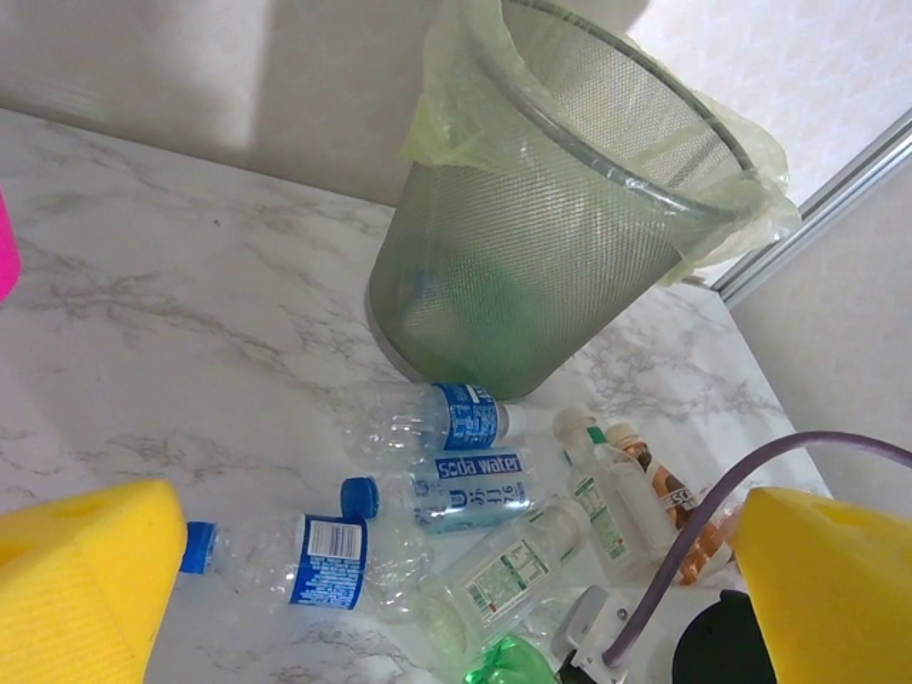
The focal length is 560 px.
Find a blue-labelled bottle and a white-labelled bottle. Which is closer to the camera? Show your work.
Blue-labelled bottle: at (453, 490), depth ≈ 41.4 cm
White-labelled bottle: at (470, 606), depth ≈ 36.3 cm
Depths: 36.3 < 41.4
Closer: white-labelled bottle
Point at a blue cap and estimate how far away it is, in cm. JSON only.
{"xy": [201, 533], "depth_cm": 34.2}
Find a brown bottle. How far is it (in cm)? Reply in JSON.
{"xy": [676, 495], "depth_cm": 51.8}
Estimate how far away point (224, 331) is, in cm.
47.5
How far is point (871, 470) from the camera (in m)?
0.745
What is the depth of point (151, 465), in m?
0.386
